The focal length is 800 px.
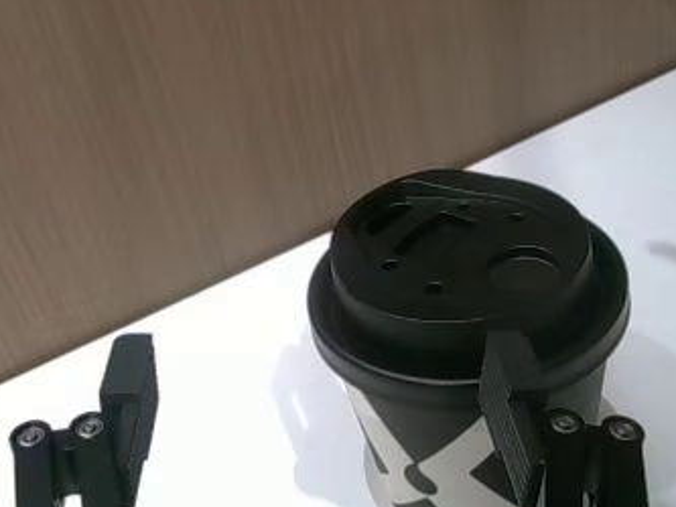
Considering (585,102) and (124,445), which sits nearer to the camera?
(124,445)

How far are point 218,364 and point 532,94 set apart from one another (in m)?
0.241

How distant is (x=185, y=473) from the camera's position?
302 mm

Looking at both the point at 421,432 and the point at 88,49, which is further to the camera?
the point at 88,49

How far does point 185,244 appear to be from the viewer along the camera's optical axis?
386 millimetres

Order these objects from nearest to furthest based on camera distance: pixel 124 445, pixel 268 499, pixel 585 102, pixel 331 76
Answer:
pixel 124 445
pixel 268 499
pixel 331 76
pixel 585 102

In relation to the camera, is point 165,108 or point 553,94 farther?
point 553,94

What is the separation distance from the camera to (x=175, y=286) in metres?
0.392

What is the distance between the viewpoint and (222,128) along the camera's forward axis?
37.2 centimetres

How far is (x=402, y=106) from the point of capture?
1.375 feet

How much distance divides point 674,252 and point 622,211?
3.9 centimetres

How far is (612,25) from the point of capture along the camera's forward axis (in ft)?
1.534

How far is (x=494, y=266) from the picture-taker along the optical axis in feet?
0.684

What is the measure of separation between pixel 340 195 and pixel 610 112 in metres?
0.186

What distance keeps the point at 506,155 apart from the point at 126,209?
22.2cm

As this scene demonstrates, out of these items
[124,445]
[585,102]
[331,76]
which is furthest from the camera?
[585,102]

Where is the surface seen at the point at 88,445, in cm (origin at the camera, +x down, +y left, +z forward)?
(3.8, 5.0, 16.2)

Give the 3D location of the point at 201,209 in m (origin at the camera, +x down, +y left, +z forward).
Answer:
(-0.021, 0.066, 0.384)

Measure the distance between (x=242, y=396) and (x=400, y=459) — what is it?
129 mm

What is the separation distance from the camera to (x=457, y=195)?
233 millimetres

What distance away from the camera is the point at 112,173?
13.96 inches

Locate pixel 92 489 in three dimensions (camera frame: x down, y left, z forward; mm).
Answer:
(45, 47, 155)

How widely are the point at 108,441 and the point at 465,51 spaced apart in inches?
12.59
